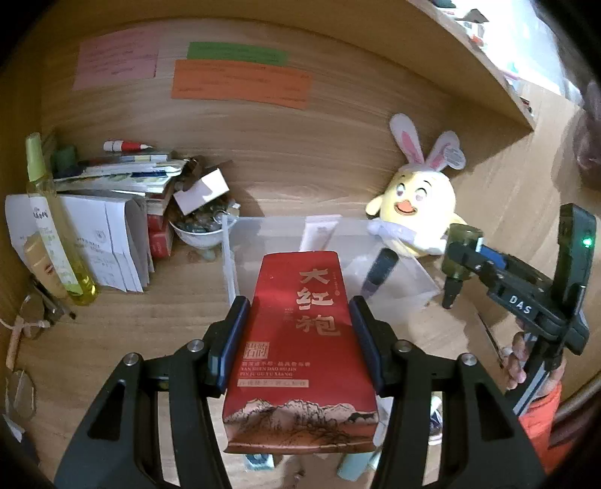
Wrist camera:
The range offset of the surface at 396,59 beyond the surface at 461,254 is 3.4 in.
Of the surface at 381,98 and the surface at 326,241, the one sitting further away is the surface at 381,98.
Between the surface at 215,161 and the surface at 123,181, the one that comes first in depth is the surface at 123,181.
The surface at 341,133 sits 14.5 in from the camera.
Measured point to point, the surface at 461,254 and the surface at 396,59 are 12.8 in apart.
